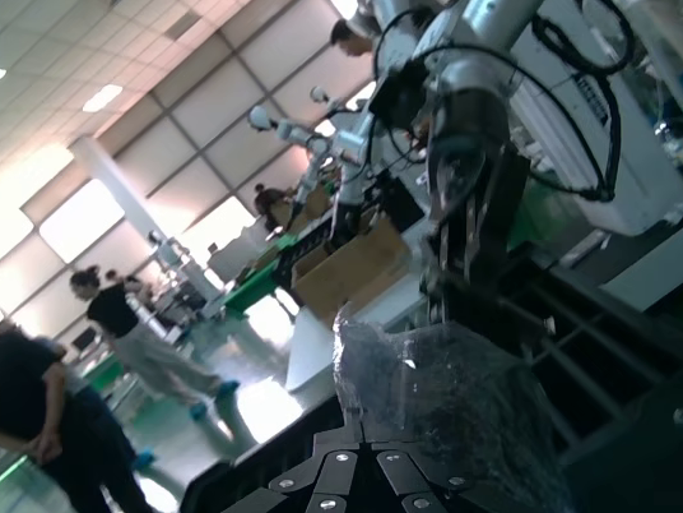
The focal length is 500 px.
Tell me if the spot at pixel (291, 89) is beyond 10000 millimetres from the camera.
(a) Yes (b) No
b
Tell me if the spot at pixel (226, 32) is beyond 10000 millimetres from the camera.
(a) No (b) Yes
a
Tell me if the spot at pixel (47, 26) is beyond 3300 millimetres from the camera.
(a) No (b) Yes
b
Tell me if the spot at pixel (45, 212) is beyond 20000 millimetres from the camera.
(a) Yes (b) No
b
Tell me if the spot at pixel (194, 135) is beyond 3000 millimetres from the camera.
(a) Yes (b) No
a
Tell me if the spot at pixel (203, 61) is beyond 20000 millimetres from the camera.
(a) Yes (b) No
b
